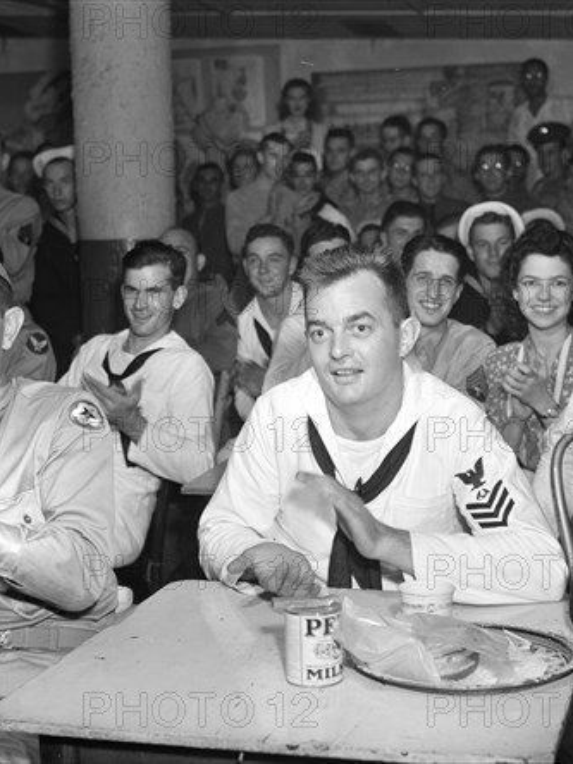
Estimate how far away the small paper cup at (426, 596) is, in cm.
217.8
